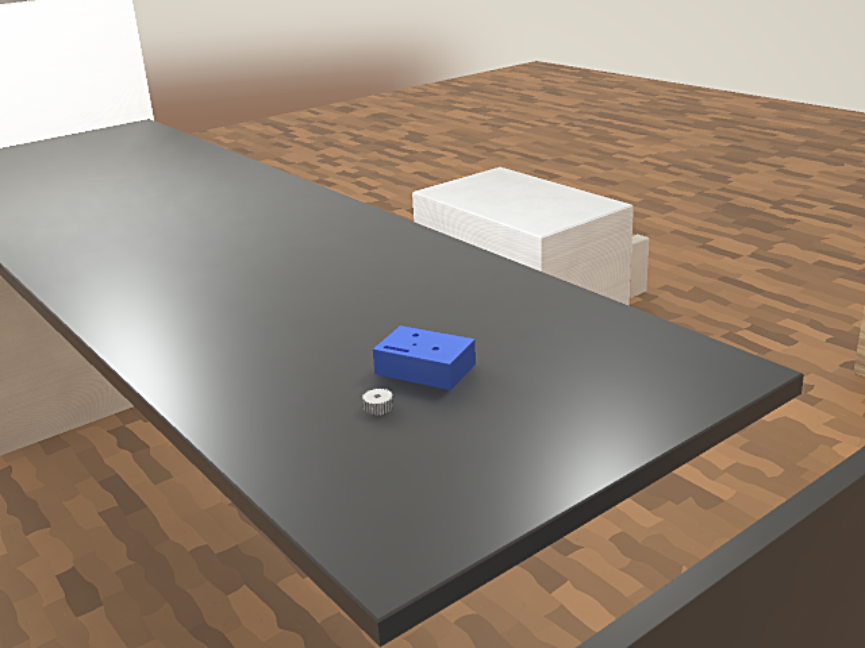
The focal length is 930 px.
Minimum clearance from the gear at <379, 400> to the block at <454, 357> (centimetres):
5
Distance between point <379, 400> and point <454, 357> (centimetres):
11
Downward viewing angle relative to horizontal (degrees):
26
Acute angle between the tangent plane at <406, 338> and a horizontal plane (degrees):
1
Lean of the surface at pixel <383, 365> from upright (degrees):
0
